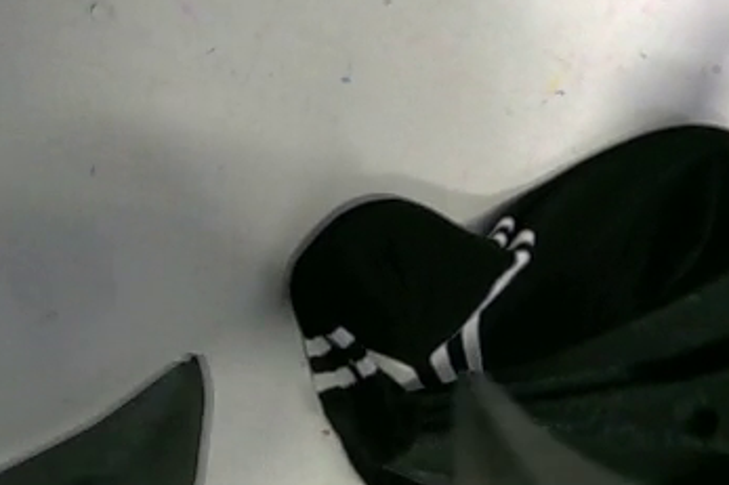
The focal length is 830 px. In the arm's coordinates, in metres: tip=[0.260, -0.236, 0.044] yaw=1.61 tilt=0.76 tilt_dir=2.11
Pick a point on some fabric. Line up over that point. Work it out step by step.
Fabric: at (410, 301)
Spot straight below the gripper: (227, 302)
Gap right in the picture ≈ 0.045 m
Gap up in the picture ≈ -0.014 m
Picture right, in the arm's axes = (cos(yaw), sin(yaw)) = (cos(1.61), sin(1.61)) = (-0.039, 0.999)
Picture up, in the arm's axes = (-sin(yaw), cos(yaw)) = (-0.999, -0.039)
Move = gap right × picture right + gap up × picture up = 0.045 × (-0.039, 0.999) + (-0.014) × (-0.999, -0.039) = (0.012, 0.046) m
New position = tip + move = (0.260, -0.236) + (0.012, 0.046) = (0.272, -0.190) m
Length of the move = √(0.012² + 0.046²) = 0.048 m
Lined up already (within 0.02 m)? 0.048 ≥ 0.02, so no
